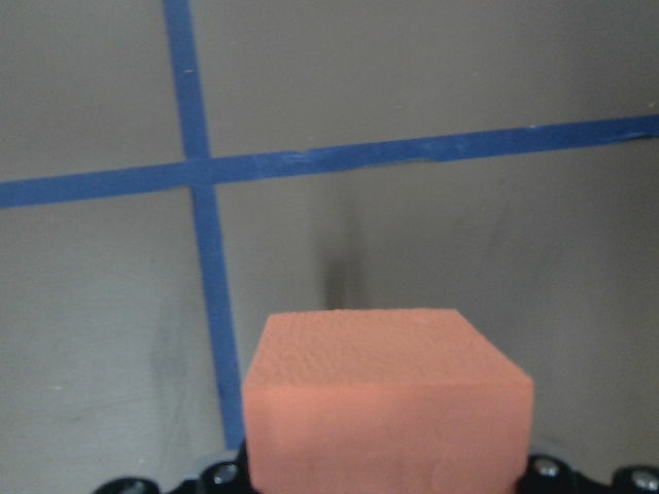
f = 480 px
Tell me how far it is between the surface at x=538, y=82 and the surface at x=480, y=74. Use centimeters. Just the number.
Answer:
2.2
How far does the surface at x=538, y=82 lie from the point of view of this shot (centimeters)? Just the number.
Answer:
18.1
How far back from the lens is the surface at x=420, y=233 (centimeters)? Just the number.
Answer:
18.6
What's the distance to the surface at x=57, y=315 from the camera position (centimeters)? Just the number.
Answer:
18.6
